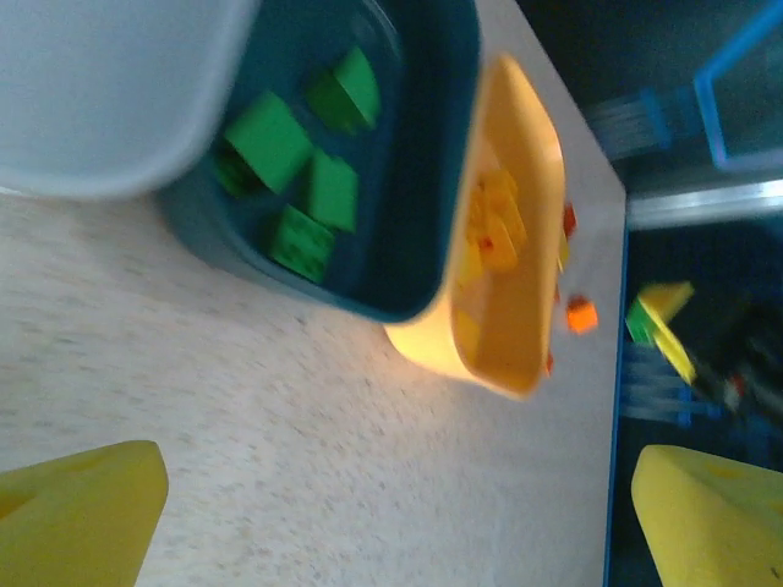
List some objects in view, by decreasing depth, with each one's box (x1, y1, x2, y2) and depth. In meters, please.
- orange cube: [566, 296, 599, 335], 0.597 m
- yellow block: [558, 231, 570, 273], 0.521 m
- yellow plastic bin: [385, 55, 565, 399], 0.417 m
- yellow block: [454, 309, 481, 363], 0.409 m
- yellow block: [480, 212, 519, 273], 0.403 m
- yellow block: [456, 241, 483, 289], 0.395 m
- dark teal plastic bin: [159, 0, 481, 323], 0.330 m
- green block: [307, 150, 358, 232], 0.279 m
- green block: [307, 48, 380, 135], 0.271 m
- green block: [269, 205, 335, 282], 0.256 m
- green block: [214, 144, 265, 197], 0.235 m
- green block: [225, 92, 313, 193], 0.227 m

